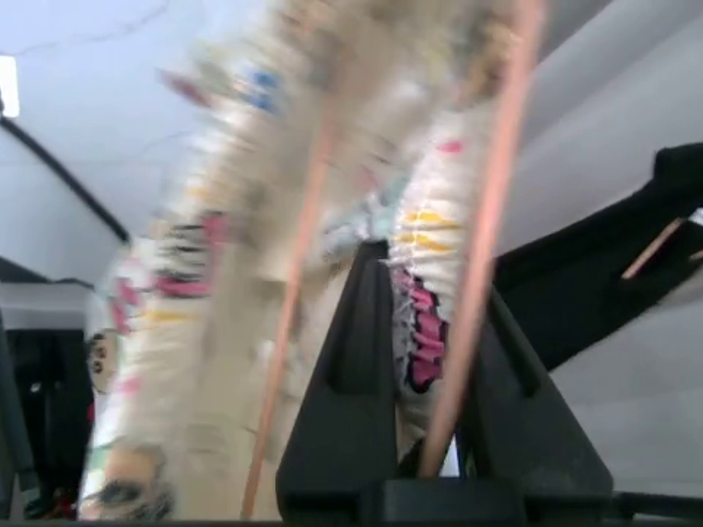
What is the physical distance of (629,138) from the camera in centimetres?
90.7

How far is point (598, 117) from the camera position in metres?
0.962

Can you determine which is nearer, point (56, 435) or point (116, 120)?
point (56, 435)

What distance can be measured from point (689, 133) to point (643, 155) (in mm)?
85

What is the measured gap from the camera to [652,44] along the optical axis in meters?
0.853

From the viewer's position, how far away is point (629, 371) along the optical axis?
93.9cm

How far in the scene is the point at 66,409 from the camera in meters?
0.762

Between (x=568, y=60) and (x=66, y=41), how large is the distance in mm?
1182

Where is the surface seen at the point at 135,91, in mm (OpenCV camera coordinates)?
(-542, -433, 1209)

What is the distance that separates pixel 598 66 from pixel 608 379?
659 mm

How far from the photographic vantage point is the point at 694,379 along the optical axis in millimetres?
829

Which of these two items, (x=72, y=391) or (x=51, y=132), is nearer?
(x=72, y=391)

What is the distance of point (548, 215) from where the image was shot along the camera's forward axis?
1.082m

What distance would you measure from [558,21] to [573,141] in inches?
10.58

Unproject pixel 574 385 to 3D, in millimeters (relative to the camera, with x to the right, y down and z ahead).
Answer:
(511, 280, 1056)

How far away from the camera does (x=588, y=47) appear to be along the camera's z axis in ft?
3.187

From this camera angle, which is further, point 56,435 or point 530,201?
point 530,201

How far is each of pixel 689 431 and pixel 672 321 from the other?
207mm

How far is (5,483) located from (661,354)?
1.000 m

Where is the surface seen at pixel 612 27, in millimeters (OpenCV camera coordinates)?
(526, -476, 920)

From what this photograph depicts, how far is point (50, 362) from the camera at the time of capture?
77.5cm
